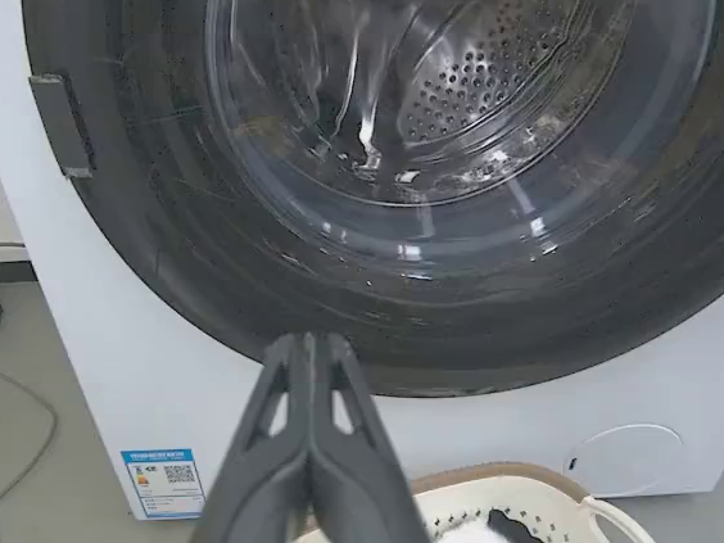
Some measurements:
Where along the depth axis is point (693, 215), counting from the camera? Tell me briefly.
It's about 42.4cm away.
Where along the depth axis is point (526, 274), counting from the camera? Tell me briefly.
It's about 46.1cm away.
Where along the depth axis is point (530, 411), counting from the camera? Tell me briefly.
It's about 56.4cm away.
